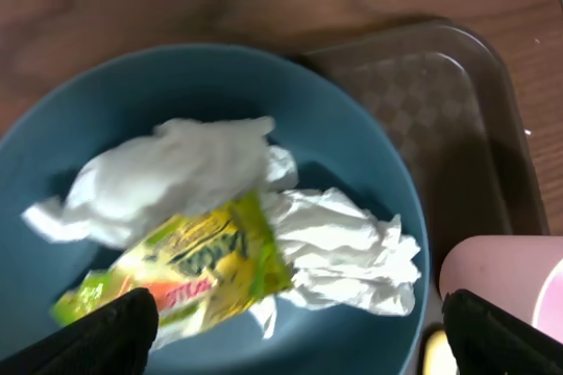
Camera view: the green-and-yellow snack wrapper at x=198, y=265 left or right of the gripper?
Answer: left
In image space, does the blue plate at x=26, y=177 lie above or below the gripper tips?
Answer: above
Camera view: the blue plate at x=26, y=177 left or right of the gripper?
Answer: left
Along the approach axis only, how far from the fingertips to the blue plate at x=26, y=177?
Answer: approx. 67 millimetres
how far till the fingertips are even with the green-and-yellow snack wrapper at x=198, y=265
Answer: approx. 49 millimetres
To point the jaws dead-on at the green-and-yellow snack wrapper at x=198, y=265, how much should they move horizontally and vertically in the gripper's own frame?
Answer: left by 44 millimetres / down by 25 millimetres
